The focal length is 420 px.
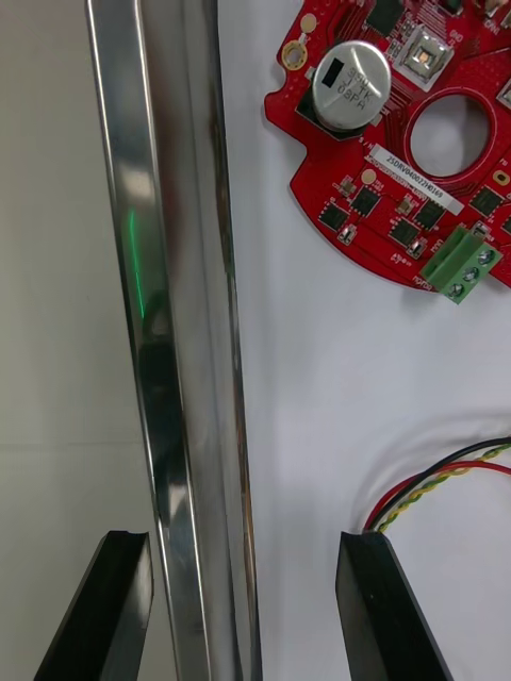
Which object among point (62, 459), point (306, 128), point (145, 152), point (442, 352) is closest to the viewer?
point (145, 152)

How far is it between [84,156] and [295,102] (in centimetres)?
5.8

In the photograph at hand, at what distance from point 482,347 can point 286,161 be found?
0.256 feet

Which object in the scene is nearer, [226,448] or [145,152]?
[145,152]

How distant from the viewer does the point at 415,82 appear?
0.317 ft

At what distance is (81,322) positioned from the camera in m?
0.129

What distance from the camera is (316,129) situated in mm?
104

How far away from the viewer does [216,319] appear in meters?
0.111

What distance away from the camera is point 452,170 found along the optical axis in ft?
0.347

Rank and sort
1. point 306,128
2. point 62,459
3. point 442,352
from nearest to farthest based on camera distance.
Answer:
point 306,128 < point 442,352 < point 62,459

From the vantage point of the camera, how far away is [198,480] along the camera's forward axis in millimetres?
110

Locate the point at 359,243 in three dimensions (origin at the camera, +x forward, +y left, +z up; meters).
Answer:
(0.114, -0.031, 0.026)

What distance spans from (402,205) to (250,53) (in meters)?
0.053

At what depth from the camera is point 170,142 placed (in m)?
0.087

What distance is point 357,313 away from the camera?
12.2 centimetres

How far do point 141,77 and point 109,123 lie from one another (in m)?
0.011

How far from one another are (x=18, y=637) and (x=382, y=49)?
242 millimetres

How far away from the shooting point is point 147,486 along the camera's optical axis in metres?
0.146

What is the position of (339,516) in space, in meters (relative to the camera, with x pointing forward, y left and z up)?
(0.143, -0.032, -0.060)

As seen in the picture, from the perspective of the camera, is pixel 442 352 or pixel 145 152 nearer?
pixel 145 152

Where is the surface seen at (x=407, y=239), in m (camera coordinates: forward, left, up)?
(0.111, -0.043, 0.027)

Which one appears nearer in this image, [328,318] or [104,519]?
[328,318]

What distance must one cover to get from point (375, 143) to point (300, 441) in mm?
88
